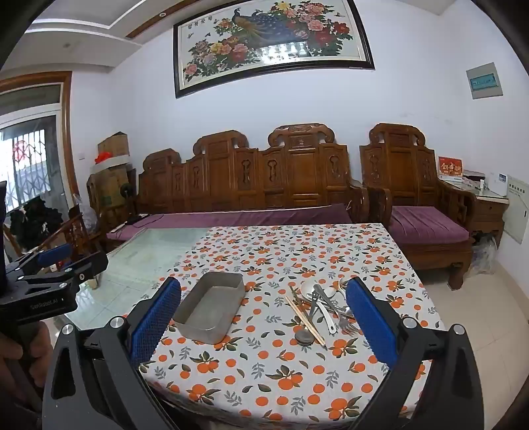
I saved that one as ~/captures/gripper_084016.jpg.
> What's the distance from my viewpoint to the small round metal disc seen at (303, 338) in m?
0.37 m
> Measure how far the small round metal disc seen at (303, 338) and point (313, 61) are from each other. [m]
1.79 m
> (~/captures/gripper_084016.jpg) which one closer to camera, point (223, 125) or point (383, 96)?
point (383, 96)
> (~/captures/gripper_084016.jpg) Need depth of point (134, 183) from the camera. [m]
2.02 m
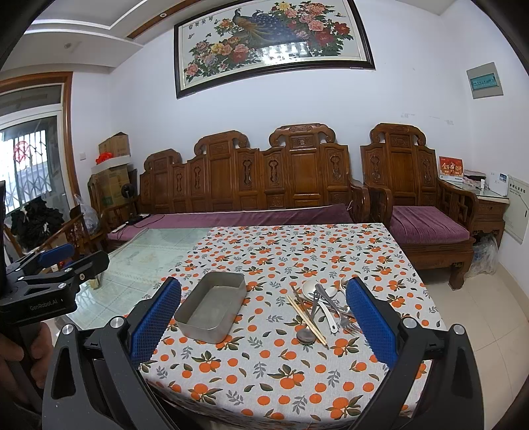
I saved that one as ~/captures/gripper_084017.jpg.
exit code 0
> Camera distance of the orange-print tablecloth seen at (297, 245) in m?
0.77 m
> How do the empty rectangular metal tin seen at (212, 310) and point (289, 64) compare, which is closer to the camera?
the empty rectangular metal tin seen at (212, 310)
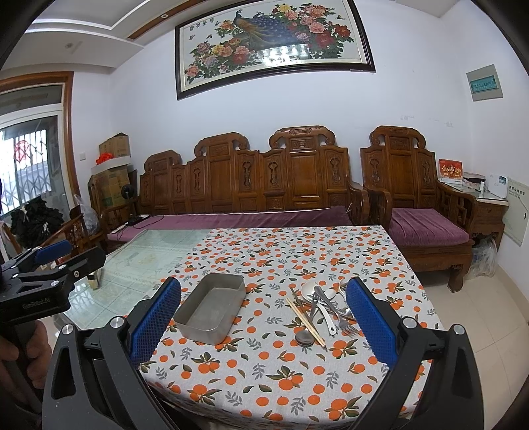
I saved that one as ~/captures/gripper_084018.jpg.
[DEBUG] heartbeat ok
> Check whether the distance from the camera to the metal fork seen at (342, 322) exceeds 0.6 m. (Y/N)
N
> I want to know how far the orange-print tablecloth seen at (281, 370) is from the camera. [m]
0.31 m
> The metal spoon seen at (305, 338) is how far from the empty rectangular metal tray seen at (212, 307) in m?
0.26 m
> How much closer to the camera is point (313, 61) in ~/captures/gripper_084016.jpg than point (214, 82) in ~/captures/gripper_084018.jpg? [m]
0.26 m
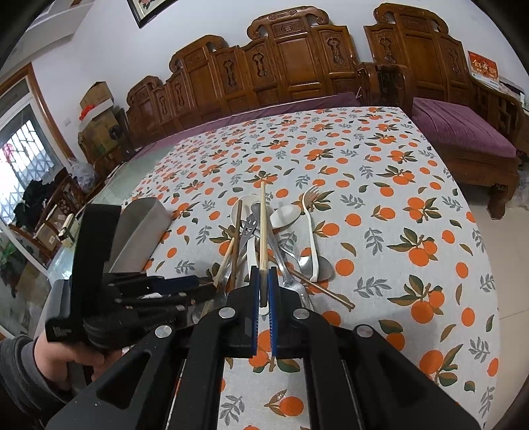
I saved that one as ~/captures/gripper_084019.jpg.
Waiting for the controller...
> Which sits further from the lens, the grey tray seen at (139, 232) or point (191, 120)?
point (191, 120)
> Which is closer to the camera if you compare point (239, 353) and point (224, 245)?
point (239, 353)
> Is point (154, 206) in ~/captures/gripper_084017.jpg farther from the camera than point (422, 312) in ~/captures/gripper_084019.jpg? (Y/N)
Y
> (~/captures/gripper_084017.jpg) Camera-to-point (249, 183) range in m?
1.64 m
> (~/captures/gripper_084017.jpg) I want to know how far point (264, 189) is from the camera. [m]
1.61 m
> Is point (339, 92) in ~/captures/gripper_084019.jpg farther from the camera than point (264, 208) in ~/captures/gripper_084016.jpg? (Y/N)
N
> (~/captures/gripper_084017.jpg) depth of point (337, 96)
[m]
1.30 m
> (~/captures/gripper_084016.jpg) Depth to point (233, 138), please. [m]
1.60 m
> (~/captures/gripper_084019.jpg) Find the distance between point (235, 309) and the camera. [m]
0.08 m
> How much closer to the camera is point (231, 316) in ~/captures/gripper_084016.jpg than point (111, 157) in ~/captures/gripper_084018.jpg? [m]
1.26 m
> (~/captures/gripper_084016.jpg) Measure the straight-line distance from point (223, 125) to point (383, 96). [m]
1.38 m
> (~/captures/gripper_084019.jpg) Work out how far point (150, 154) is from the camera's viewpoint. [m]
0.85 m
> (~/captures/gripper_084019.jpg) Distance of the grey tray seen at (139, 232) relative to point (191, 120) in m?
1.43 m
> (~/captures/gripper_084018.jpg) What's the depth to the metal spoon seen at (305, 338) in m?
0.38 m
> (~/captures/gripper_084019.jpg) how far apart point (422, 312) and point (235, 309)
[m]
0.18 m
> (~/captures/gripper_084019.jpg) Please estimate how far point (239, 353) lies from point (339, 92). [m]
1.28 m
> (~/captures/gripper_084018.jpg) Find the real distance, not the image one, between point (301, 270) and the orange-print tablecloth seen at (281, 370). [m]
0.35 m
